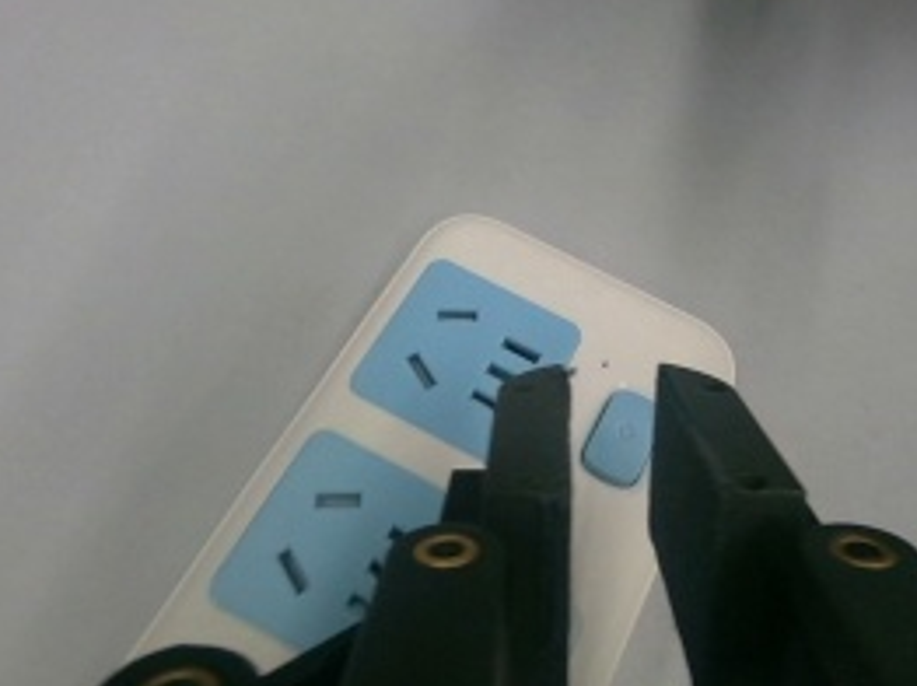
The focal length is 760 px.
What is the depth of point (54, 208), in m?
0.180
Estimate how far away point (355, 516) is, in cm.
13.0
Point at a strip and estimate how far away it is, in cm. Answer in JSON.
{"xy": [327, 488], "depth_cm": 13.1}
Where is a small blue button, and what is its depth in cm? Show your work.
Pixel: (617, 439)
Opposite edges: (604, 481), (640, 393)
Size in pixels = √((640 - 604)² + (481 - 393)²) = 95 px
True size ≈ 1.9 cm
Distance = focal length · true size / size in pixels = 760 · 1.9 / 95 = 15.2 cm
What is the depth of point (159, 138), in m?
0.191
